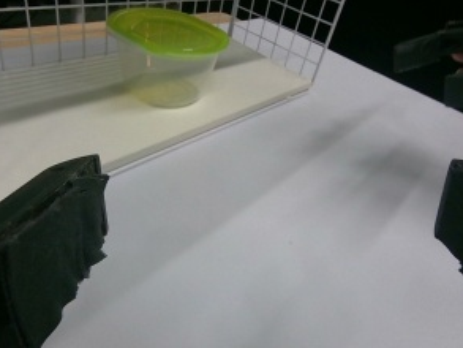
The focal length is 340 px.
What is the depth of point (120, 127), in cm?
28.2
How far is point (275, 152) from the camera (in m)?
0.331
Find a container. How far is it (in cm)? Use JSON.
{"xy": [165, 34], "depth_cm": 32.2}
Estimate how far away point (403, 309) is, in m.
0.223
